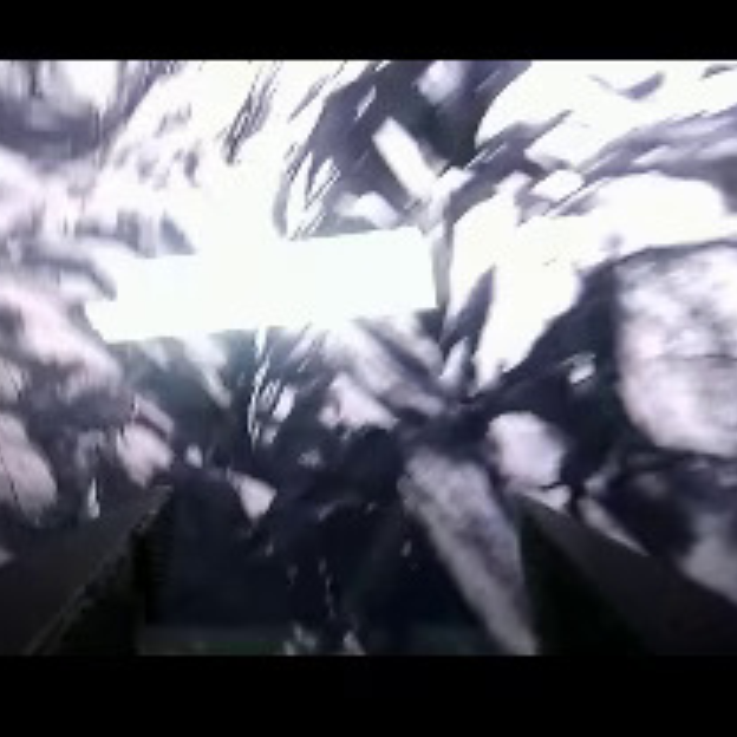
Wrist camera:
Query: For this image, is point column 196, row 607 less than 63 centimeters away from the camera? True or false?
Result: True.
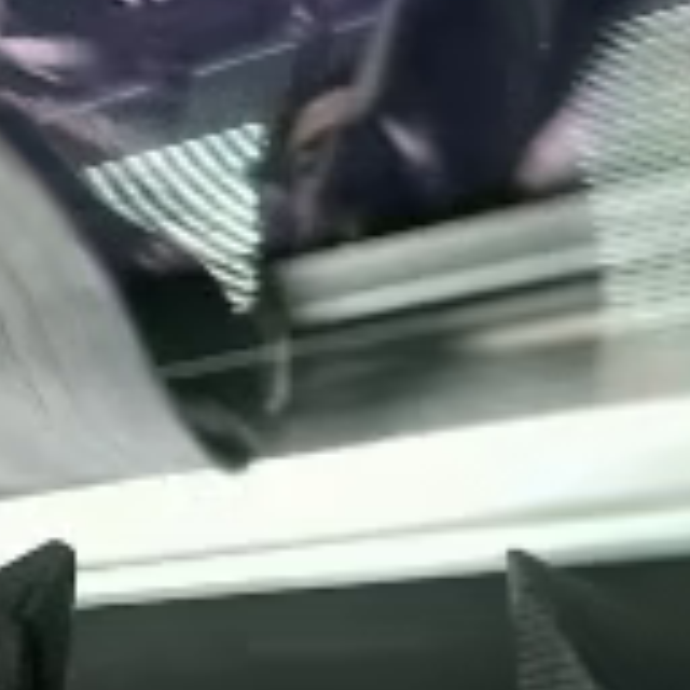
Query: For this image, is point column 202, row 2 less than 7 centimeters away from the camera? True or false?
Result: False.
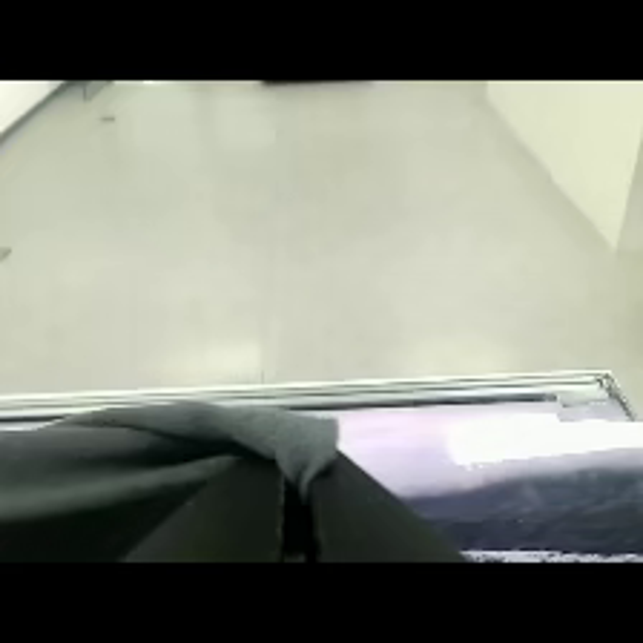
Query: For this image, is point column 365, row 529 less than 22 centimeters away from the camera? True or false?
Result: True.
